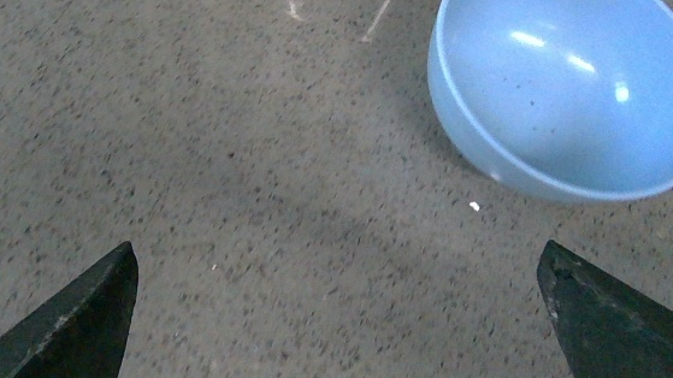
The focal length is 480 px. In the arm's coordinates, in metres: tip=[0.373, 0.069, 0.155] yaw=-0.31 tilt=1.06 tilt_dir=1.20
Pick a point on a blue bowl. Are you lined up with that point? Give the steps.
Blue bowl: pixel (550, 65)
Where the gripper would land if lowered vertically: (270, 351)
Gap right in the image ≈ 0.157 m
Gap up in the image ≈ 0.158 m
Image right, in the arm's axes = (cos(yaw), sin(yaw)) = (cos(-0.31), sin(-0.31)) = (0.952, -0.305)
Image up, in the arm's axes = (-sin(yaw), cos(yaw)) = (0.305, 0.952)
Move = gap right × image right + gap up × image up = 0.157 × (0.952, -0.305) + 0.158 × (0.305, 0.952) = (0.198, 0.103) m
New position = tip + move = (0.373, 0.069) + (0.198, 0.103) = (0.571, 0.172) m
Length of the move = √(0.198² + 0.103²) = 0.223 m
Lined up (within 0.02 m)? 0.223 ≥ 0.02, so no
